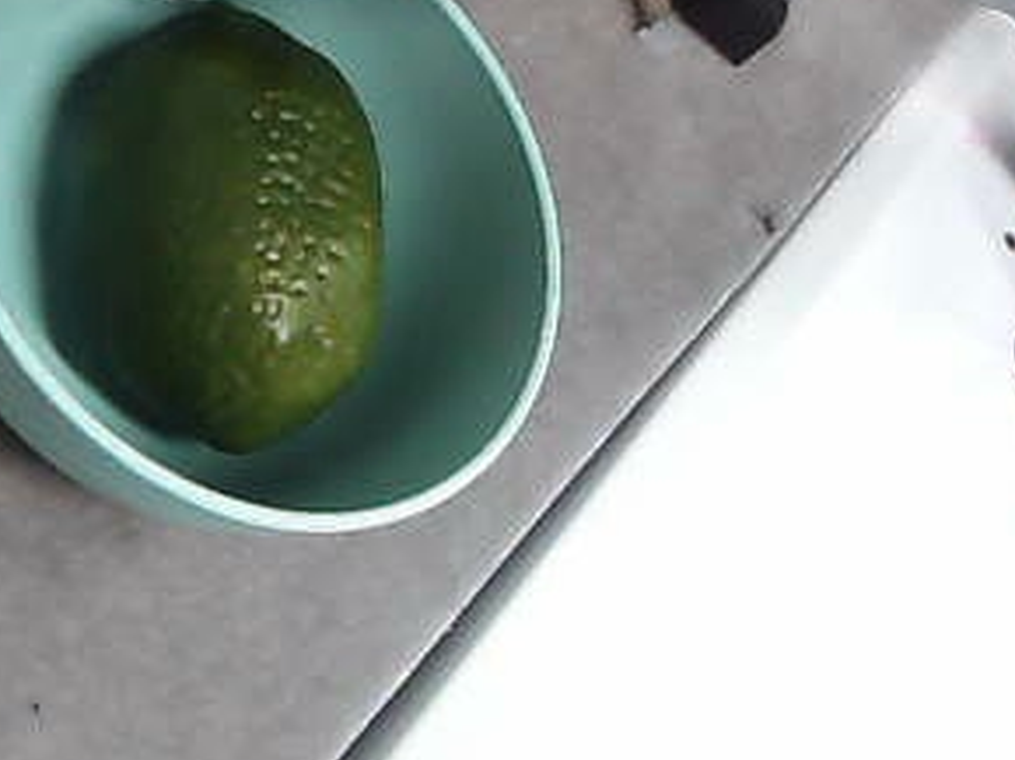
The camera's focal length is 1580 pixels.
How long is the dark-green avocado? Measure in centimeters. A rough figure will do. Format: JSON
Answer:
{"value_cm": 8}
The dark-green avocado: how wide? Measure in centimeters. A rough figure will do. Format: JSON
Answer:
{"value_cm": 5}
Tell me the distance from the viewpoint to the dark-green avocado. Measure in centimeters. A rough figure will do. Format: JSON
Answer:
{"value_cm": 26}
